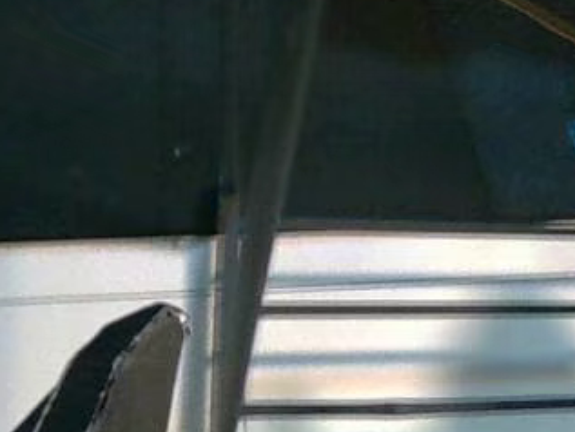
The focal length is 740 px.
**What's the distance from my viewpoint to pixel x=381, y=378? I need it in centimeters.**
80.3 cm

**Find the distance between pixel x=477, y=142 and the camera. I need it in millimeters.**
1033 mm

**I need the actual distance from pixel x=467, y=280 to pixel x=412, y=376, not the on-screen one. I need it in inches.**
5.7 in

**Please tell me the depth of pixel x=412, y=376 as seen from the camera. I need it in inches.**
31.8 in

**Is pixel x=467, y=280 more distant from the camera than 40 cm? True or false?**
true

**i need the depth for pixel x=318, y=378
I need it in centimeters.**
79.9 cm

